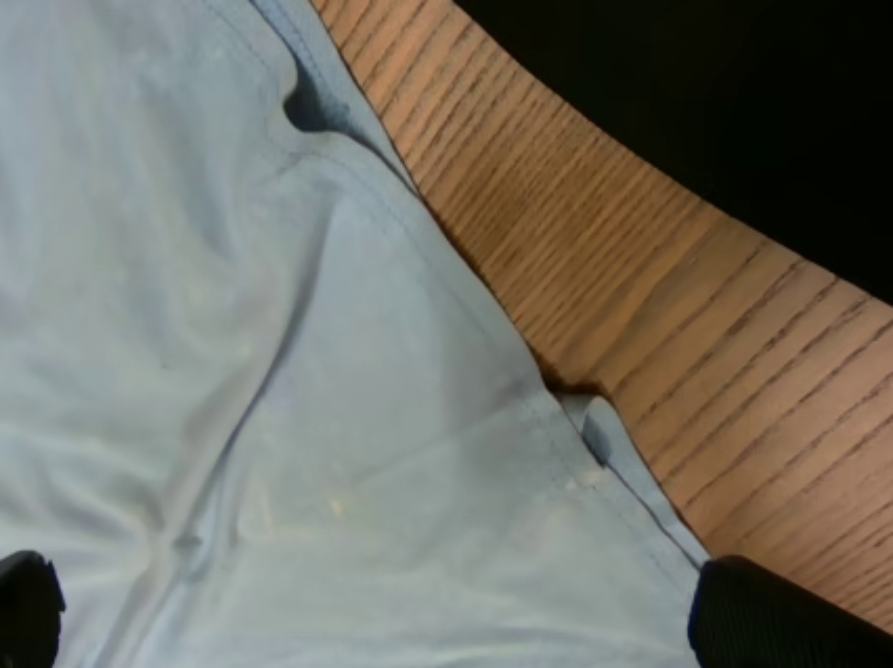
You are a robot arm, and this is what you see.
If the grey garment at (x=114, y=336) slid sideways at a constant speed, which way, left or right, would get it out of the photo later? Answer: right
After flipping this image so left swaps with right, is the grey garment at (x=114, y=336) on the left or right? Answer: right
